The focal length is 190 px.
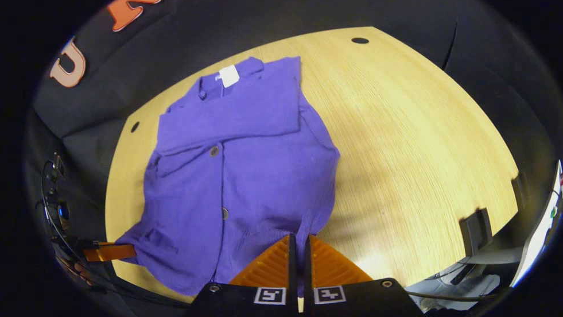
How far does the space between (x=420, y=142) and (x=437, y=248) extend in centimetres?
18.6

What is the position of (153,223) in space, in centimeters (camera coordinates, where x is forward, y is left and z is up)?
(27.4, 25.4, -13.9)

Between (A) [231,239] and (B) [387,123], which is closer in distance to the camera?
(A) [231,239]

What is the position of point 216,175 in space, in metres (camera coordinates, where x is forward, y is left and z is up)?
(0.279, 0.104, -0.030)

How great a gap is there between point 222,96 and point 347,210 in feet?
1.256

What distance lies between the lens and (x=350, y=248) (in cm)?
19.0

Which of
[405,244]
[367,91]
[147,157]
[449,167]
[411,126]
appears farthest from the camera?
[147,157]

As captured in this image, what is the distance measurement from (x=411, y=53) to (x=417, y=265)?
1.838 feet

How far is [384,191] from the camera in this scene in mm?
212

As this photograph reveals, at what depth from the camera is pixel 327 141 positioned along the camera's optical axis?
264 mm

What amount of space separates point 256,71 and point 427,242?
52.0 cm

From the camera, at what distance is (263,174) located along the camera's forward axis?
263mm

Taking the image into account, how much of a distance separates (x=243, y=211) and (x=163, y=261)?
0.645 ft

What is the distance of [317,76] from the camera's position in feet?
1.184

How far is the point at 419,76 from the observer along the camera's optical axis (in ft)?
0.949

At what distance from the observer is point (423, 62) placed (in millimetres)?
307

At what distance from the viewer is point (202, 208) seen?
260 millimetres

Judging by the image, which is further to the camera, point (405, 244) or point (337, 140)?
point (337, 140)

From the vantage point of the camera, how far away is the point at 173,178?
0.996 ft

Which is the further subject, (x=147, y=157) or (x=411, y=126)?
(x=147, y=157)

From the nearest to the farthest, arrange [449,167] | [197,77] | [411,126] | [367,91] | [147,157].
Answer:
[449,167] < [411,126] < [367,91] < [147,157] < [197,77]

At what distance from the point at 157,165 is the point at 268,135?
254 millimetres

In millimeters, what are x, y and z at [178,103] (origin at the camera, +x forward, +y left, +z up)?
(444, 297, 178)
